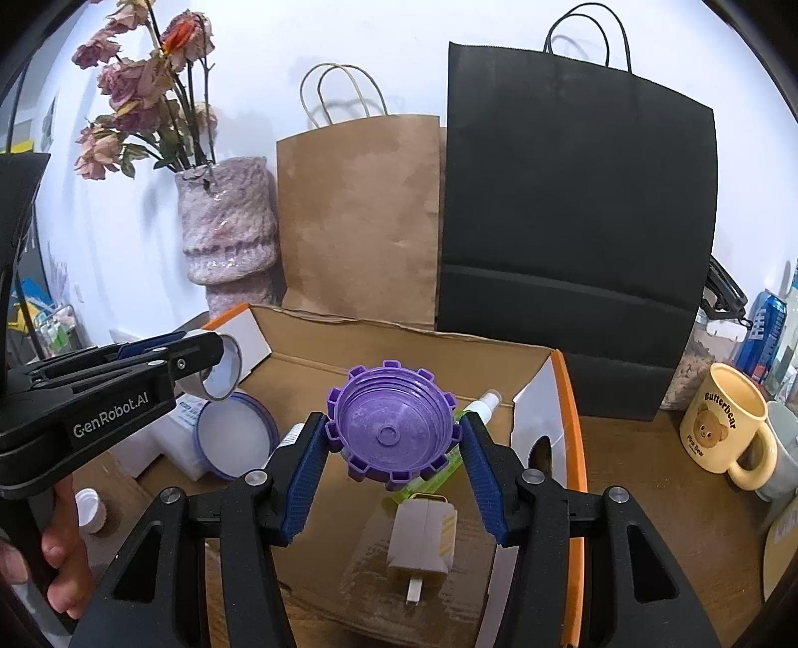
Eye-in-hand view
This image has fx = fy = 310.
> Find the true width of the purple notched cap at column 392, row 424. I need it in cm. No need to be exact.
5
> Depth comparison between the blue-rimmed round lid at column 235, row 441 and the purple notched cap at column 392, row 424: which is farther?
blue-rimmed round lid
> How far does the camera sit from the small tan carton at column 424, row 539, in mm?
129
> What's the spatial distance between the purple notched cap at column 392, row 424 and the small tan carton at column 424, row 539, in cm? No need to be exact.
7
